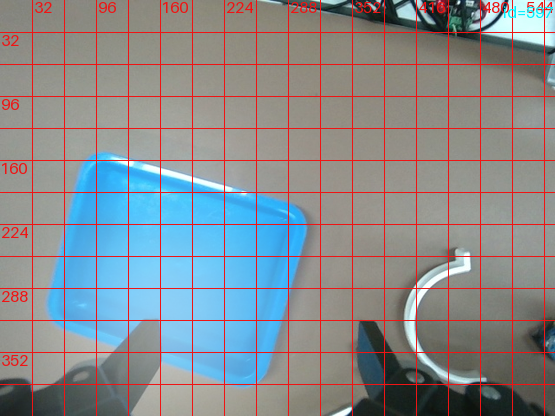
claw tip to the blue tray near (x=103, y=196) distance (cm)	43.3
